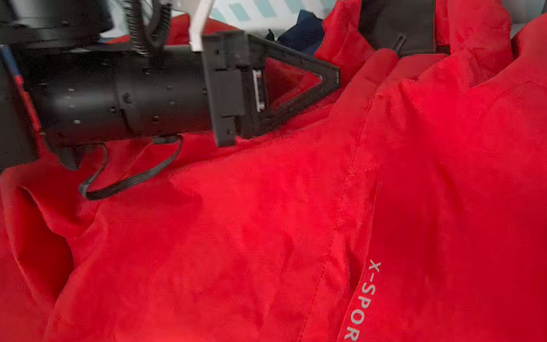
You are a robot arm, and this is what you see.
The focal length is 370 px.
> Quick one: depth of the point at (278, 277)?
25.5 centimetres
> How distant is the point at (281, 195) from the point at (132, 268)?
14.6 centimetres
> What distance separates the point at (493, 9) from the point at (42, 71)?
30.7 centimetres
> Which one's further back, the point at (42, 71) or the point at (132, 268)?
The point at (132, 268)
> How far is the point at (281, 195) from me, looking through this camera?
28.1 centimetres
